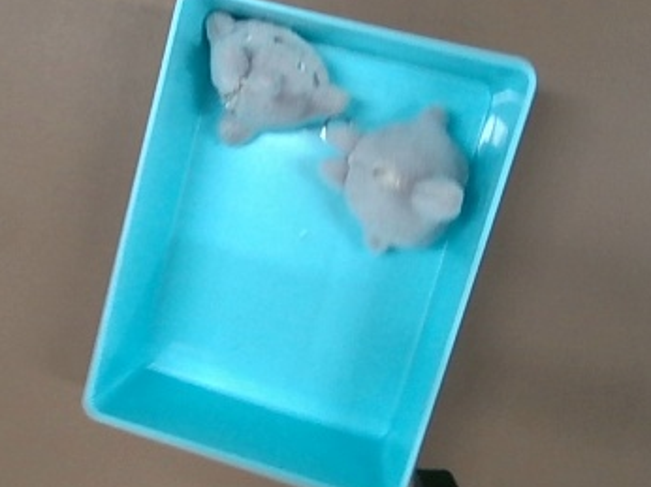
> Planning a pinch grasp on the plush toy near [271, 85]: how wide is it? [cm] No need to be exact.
8cm.
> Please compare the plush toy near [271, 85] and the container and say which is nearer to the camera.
The plush toy.
